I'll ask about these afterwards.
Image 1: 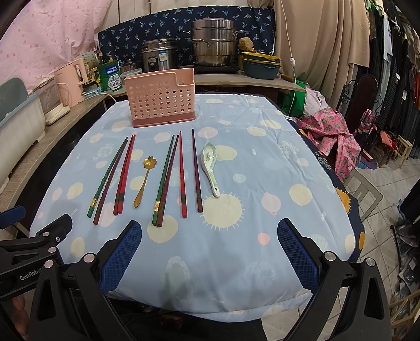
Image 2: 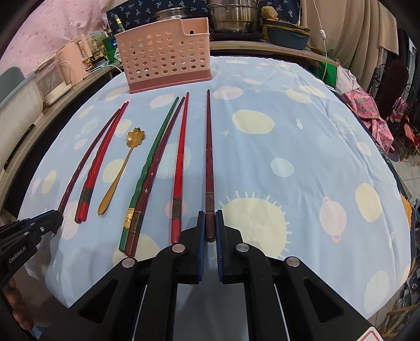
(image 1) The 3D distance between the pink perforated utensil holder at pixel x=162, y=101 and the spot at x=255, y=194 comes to 33.1 centimetres.
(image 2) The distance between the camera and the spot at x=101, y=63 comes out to 61.9 centimetres.
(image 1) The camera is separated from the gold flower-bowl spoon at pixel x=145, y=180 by 29.7 centimetres.
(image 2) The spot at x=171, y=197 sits 14.0 centimetres from the camera.
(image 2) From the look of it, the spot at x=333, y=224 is 11.1 centimetres from the camera.
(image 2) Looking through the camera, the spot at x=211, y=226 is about 11.9 centimetres away.
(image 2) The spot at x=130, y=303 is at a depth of 4.2 centimetres.
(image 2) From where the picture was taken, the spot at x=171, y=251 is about 6.7 centimetres away.
